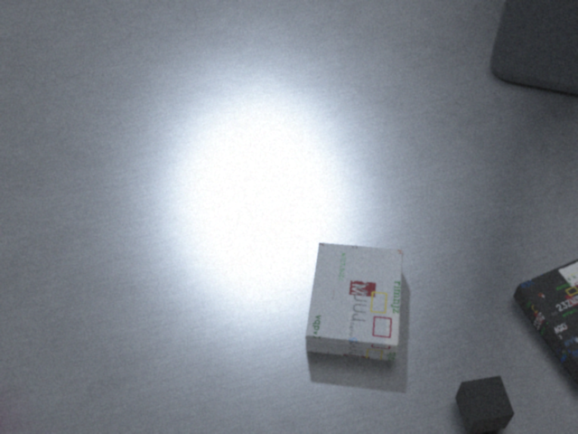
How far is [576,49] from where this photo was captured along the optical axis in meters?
0.722

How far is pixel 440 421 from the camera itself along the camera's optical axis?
19.55 inches

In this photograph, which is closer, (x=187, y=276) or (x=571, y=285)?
(x=571, y=285)

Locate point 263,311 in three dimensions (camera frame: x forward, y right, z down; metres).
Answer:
(0.557, -0.021, 0.079)

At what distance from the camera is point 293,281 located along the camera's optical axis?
0.574m

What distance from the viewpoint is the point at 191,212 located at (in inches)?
24.49

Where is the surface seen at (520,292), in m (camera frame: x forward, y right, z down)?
(0.543, 0.188, 0.061)

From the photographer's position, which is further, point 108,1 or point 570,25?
point 108,1

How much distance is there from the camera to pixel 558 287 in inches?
21.22

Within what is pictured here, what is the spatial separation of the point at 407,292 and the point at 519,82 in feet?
0.944

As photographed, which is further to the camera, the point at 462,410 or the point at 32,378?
the point at 32,378

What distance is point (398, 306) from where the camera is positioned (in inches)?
20.65

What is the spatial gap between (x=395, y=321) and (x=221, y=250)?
170 millimetres

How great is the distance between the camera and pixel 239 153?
664 millimetres

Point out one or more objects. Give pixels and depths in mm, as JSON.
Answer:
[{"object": "box", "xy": [355, 301], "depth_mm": 529}, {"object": "block", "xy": [484, 405], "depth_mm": 473}]

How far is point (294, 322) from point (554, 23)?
467 mm

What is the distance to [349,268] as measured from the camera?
21.54 inches

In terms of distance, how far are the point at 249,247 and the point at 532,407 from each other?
0.264 meters
